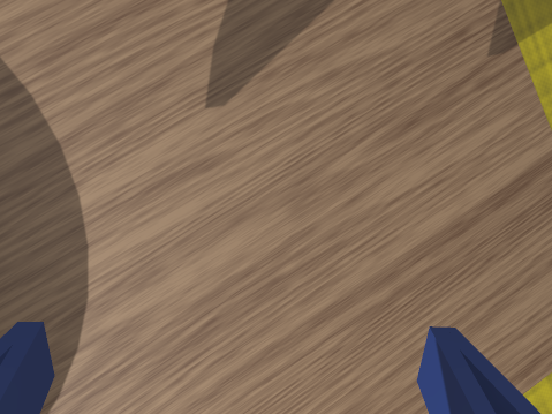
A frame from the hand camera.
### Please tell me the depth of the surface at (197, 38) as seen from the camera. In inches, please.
5.8 inches or so.

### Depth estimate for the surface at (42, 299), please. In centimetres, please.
14.1 centimetres.

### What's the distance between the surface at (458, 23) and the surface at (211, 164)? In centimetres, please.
I get 9.2 centimetres.

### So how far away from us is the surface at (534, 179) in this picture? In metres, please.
The depth is 0.193 metres.

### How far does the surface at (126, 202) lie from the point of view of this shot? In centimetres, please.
Estimated at 14.6 centimetres.

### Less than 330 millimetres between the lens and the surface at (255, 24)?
yes

